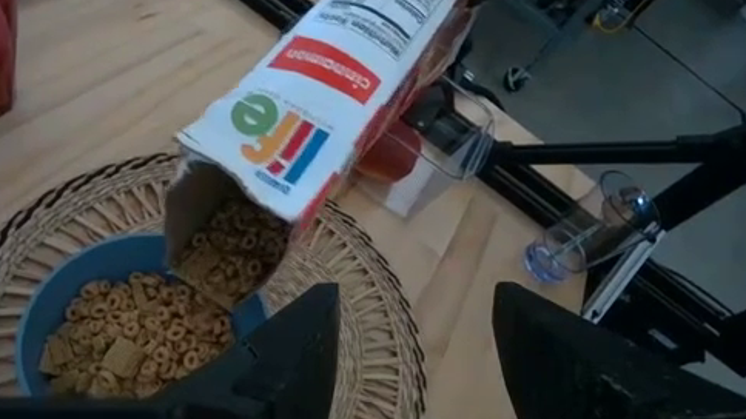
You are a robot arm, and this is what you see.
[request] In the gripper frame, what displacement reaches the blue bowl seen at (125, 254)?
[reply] left 19.0 cm, then down 8.7 cm, then forward 22.6 cm
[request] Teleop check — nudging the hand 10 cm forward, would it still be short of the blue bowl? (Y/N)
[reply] Y
